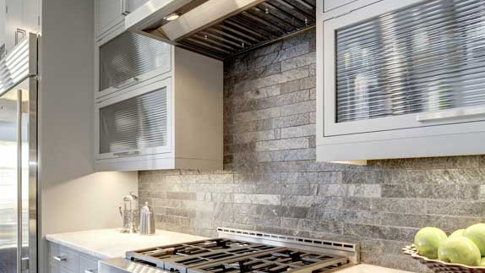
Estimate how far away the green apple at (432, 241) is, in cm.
103.0
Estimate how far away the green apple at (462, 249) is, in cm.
94.1
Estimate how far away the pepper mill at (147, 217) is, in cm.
232.2
